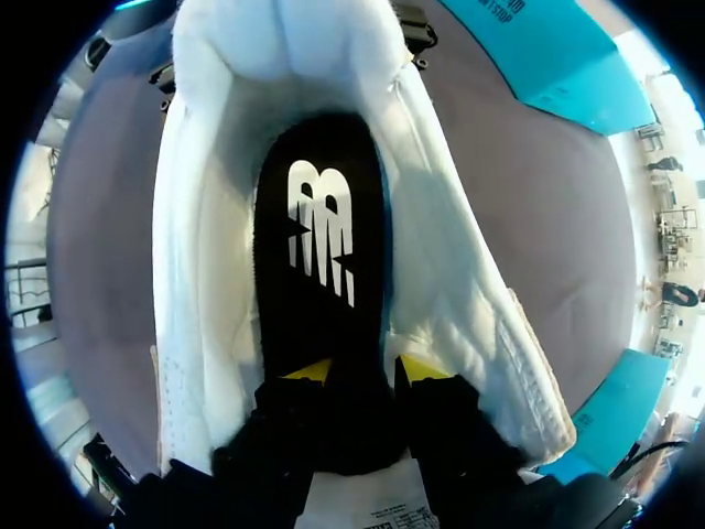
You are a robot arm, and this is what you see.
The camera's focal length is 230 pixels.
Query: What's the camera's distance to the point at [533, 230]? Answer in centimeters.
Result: Its depth is about 14.9 centimeters.
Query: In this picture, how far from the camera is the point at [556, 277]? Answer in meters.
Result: Roughly 0.157 meters from the viewpoint.
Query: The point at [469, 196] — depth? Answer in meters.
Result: Its depth is about 0.138 meters.
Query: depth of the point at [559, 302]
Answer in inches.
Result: 6.3 inches, roughly.
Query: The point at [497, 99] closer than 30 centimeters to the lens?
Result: Yes.
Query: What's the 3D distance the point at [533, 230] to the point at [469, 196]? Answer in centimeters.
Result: Around 6.8 centimeters, point to point.
